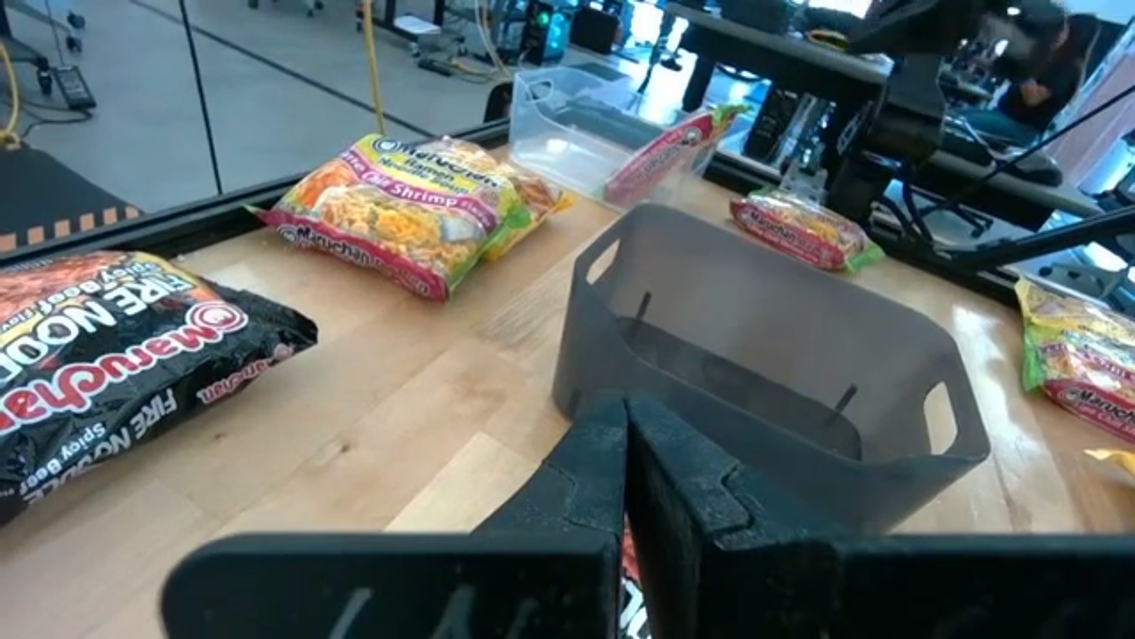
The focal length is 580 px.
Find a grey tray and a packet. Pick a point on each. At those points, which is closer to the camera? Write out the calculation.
Grey tray: at (798, 364), depth ≈ 37.4 cm
Packet: at (135, 343), depth ≈ 22.3 cm
Comparison: 22.3 < 37.4
Closer: packet
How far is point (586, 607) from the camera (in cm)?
3.6
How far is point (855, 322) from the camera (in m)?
0.347
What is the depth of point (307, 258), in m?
0.357
